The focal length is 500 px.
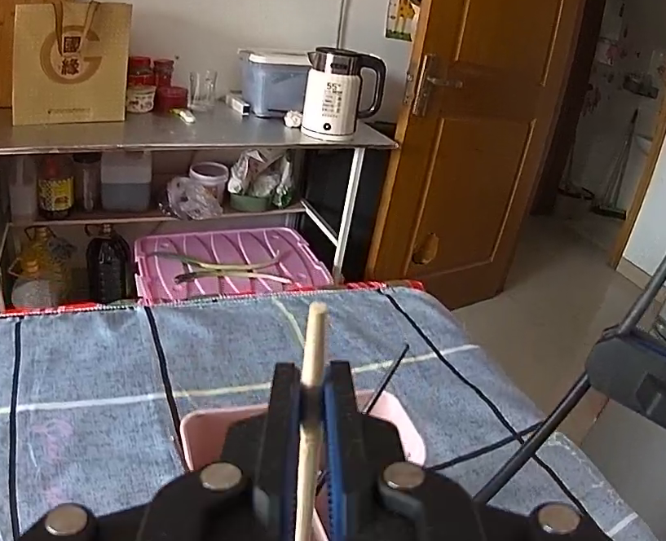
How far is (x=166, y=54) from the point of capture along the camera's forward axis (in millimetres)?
1393

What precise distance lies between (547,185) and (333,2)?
2.228 metres

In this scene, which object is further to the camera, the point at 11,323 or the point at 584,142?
the point at 584,142

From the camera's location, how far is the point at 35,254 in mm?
1362

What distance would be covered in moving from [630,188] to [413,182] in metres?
2.982

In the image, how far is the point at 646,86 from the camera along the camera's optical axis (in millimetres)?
3207

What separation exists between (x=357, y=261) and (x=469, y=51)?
0.754 metres

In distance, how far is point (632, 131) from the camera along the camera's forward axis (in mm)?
3444

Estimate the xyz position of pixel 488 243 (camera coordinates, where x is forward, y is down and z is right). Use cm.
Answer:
(194.6, -10.5, 62.5)

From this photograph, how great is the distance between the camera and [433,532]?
69 millimetres

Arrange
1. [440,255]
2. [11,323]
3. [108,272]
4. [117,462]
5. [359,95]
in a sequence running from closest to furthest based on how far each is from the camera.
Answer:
[117,462] → [11,323] → [359,95] → [108,272] → [440,255]

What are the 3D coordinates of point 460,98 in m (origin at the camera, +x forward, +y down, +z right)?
(1.451, -0.527, 0.397)

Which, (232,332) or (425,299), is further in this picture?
(425,299)

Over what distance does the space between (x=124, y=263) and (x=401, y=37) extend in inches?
50.45

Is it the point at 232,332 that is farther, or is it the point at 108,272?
the point at 108,272

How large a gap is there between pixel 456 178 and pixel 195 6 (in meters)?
1.016

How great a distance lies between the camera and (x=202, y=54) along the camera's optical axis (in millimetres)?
1442

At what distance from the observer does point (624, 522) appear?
1.326ft

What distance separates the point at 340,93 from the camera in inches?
48.88

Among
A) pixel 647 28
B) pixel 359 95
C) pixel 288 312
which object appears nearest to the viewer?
pixel 288 312

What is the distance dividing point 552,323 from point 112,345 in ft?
6.613

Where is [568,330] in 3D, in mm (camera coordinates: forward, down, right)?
(2081, 277, 1064)

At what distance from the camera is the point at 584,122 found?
3203 mm
